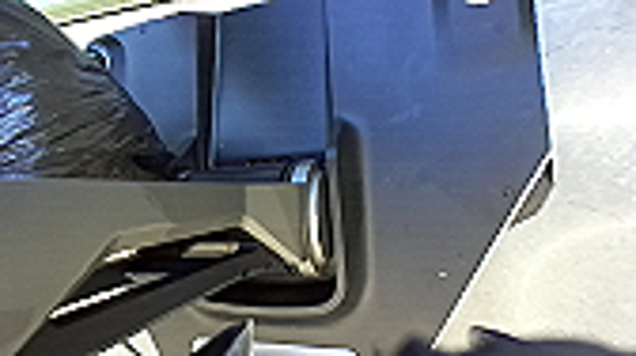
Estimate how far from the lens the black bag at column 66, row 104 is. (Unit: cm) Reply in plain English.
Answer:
The depth of the black bag at column 66, row 104 is 26.5 centimeters.
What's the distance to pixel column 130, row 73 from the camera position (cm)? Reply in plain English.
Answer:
Pixel column 130, row 73 has a depth from the camera of 50.4 centimeters.
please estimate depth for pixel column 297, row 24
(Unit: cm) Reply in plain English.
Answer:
Along the camera's viewing axis, pixel column 297, row 24 is 43.6 centimeters out.
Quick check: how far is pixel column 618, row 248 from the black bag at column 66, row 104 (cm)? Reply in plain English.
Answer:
The actual distance between pixel column 618, row 248 and the black bag at column 66, row 104 is close to 79.1 centimeters.
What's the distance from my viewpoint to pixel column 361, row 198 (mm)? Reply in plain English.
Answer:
From the lens, pixel column 361, row 198 is about 385 millimeters away.
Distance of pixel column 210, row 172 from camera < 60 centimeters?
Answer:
yes
